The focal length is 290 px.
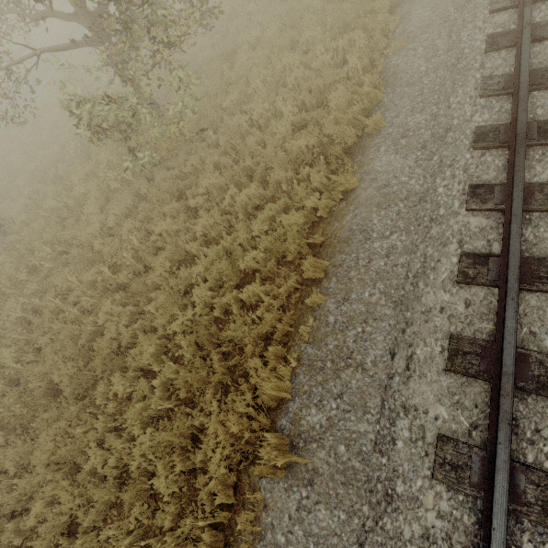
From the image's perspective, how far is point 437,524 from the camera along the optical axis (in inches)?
105

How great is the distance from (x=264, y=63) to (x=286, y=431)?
8983mm

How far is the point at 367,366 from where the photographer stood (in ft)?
11.9

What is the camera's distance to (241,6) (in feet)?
27.7

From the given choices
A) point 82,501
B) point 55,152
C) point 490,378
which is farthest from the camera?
point 55,152

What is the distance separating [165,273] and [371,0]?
8501 millimetres

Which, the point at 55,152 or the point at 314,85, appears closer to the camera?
the point at 314,85

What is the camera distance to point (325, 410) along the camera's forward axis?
3.58m

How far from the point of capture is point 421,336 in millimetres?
3447

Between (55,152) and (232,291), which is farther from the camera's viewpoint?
(55,152)

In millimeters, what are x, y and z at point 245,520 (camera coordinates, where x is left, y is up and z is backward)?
(363, -3058, -3579)

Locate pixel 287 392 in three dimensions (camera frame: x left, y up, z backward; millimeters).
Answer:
(-179, -1642, -4052)

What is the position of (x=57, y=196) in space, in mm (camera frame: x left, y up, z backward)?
(7298, 2600, -9776)

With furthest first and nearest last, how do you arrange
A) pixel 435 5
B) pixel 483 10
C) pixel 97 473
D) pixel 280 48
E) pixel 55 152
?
1. pixel 55 152
2. pixel 280 48
3. pixel 435 5
4. pixel 483 10
5. pixel 97 473

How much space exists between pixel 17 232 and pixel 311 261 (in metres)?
10.7

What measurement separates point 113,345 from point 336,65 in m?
8.14

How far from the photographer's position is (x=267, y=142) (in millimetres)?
6804

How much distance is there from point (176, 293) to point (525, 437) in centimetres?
510

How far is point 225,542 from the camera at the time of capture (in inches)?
147

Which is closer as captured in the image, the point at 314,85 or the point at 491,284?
the point at 491,284

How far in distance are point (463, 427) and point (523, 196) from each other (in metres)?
2.66

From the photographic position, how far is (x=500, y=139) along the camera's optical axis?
408 cm

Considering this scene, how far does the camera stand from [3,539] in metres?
4.72
